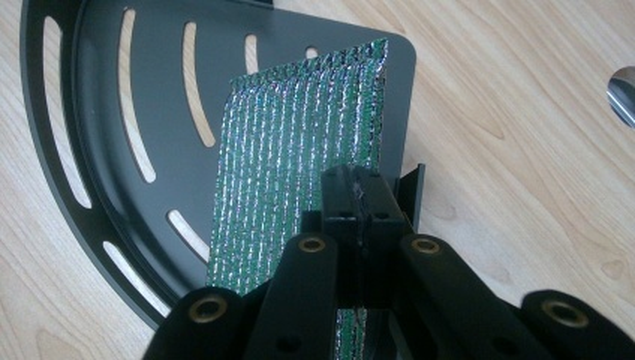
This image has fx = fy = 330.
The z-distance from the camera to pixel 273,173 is 15.8 cm.
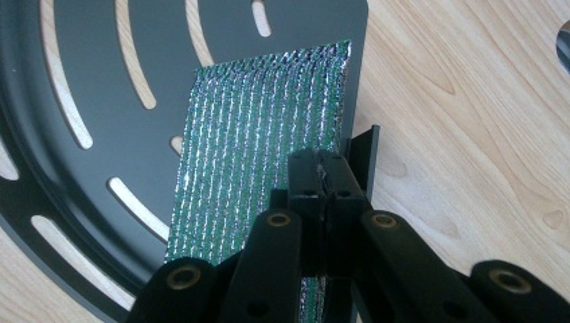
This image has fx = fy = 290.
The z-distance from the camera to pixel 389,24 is 19.0 cm.
